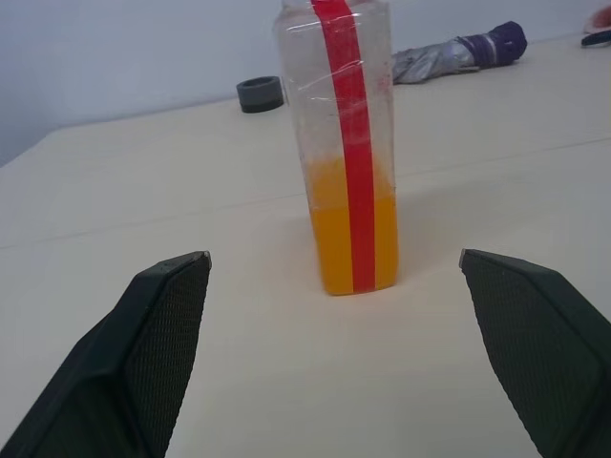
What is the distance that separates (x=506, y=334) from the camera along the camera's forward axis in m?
0.082

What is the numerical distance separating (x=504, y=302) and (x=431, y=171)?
0.229 metres

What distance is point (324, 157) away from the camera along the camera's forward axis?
0.545 ft

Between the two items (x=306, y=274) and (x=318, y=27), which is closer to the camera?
(x=318, y=27)

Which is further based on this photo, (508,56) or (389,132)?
(508,56)

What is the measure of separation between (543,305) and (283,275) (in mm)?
165

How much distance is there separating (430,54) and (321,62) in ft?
1.389

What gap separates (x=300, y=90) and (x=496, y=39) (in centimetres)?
46.9

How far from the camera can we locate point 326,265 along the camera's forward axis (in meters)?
0.193

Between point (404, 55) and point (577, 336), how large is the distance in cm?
52.3

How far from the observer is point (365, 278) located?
0.643 feet

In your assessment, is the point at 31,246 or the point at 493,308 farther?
the point at 31,246

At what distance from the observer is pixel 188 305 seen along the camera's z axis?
84 millimetres

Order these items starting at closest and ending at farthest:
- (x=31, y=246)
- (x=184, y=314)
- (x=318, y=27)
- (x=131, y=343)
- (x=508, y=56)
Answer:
(x=131, y=343), (x=184, y=314), (x=318, y=27), (x=31, y=246), (x=508, y=56)

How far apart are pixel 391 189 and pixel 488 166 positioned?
0.154 meters

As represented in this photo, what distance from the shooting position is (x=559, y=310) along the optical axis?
66 mm

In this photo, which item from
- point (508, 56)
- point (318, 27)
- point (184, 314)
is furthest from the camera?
point (508, 56)

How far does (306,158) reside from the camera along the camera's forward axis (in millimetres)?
168

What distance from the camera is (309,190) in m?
0.176

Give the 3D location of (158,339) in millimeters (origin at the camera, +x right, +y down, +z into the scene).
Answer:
(-27, 19, 68)

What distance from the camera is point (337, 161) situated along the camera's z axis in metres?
0.166

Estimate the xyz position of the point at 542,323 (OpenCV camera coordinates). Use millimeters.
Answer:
(44, 17, 70)

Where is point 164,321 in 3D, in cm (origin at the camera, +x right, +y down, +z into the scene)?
(-2.7, 1.6, 7.1)
